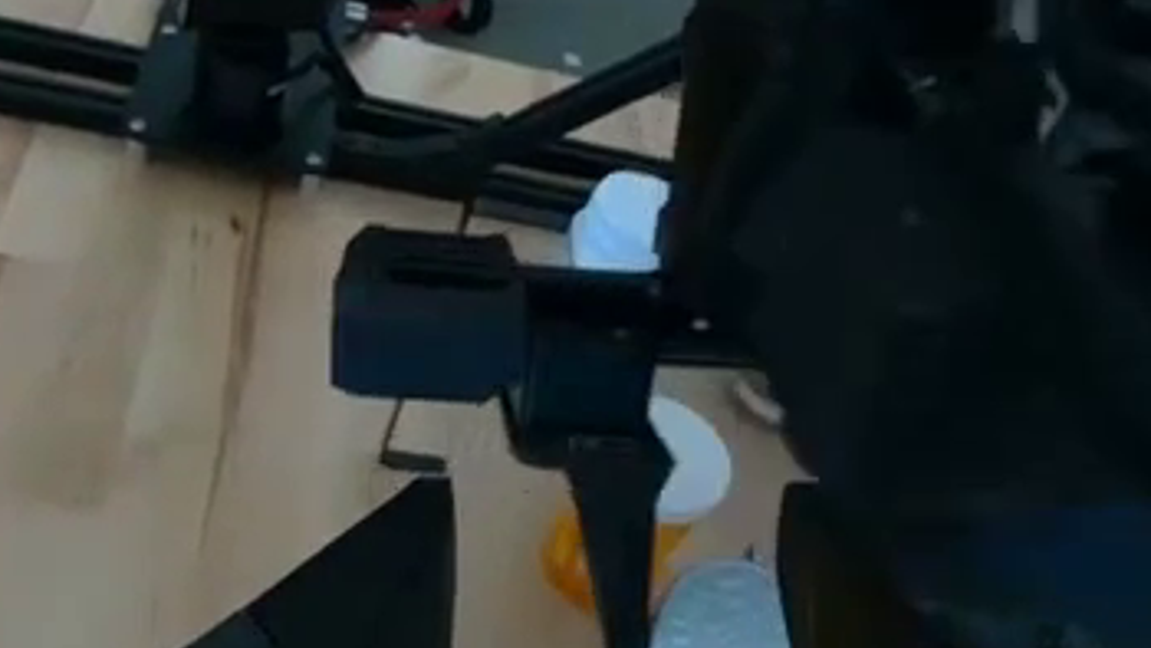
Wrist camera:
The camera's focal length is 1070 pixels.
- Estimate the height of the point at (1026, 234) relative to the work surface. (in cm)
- Its height is 38.2 centimeters.
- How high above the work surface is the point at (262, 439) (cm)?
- Its height is 0.0 centimeters.
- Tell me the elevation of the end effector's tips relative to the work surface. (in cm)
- I'd estimate 37.0 centimeters.
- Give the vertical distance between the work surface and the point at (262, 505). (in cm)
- Its height is 0.0 centimeters.
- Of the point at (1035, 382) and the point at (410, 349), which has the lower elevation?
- The point at (410, 349) is lower.
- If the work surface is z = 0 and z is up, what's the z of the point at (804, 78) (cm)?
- Its height is 37.6 centimeters.
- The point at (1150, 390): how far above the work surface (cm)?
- It's 38.0 centimeters up.
